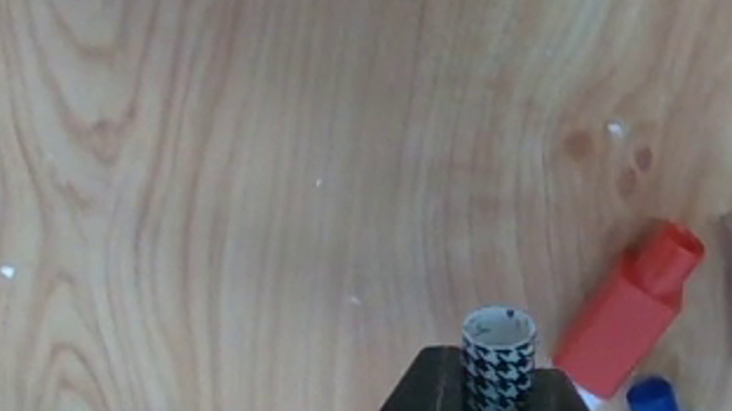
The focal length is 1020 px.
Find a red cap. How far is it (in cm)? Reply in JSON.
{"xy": [629, 313], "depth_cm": 17.7}
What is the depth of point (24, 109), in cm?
19.7
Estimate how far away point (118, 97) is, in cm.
19.1
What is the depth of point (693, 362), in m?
0.19
